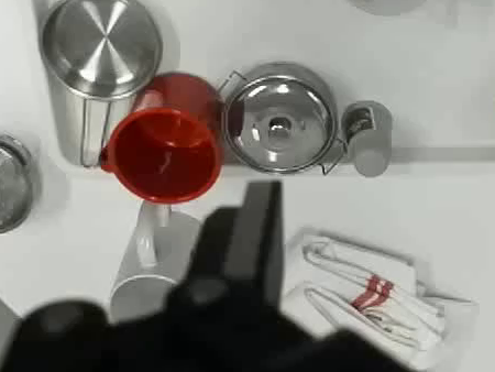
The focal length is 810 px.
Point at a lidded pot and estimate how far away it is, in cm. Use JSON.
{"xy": [278, 119], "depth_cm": 69.2}
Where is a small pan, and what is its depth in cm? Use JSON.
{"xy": [105, 45], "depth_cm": 69.3}
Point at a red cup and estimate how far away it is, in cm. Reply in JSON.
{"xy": [172, 160], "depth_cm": 71.4}
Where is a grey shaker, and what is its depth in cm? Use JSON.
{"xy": [369, 139], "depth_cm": 69.9}
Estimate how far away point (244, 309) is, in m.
0.11
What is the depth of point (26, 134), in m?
0.75
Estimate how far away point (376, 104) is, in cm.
72.6
